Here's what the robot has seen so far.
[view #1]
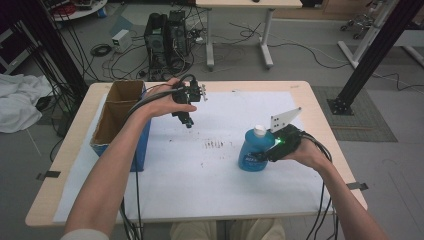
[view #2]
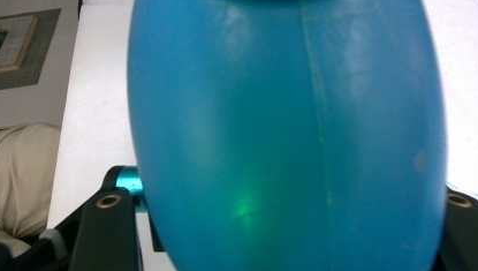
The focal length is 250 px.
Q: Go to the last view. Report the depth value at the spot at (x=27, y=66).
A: 1291 mm
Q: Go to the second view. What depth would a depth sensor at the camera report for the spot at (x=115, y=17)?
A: 316 mm
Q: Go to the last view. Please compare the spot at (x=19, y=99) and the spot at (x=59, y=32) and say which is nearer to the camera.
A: The spot at (x=19, y=99)
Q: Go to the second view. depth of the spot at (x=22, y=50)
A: 1355 mm
